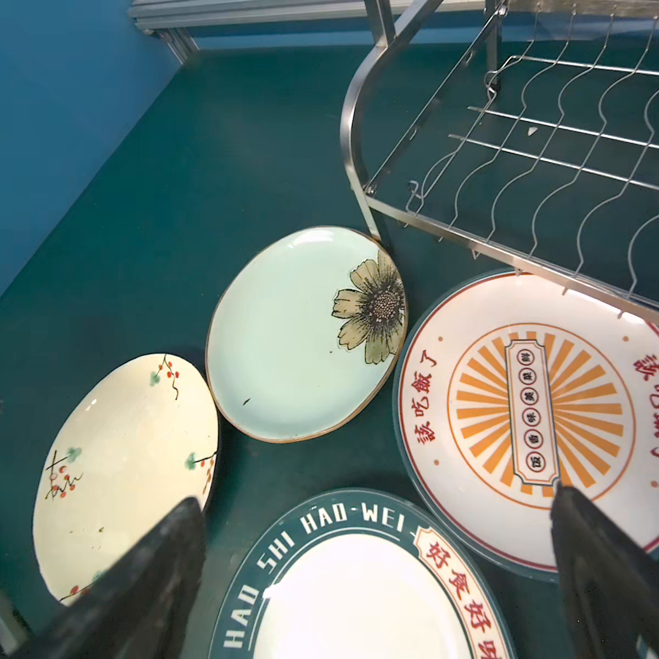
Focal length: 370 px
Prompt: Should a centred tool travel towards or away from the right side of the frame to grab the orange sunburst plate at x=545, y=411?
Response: Towards

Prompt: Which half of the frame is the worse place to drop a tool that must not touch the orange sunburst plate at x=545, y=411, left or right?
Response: Right

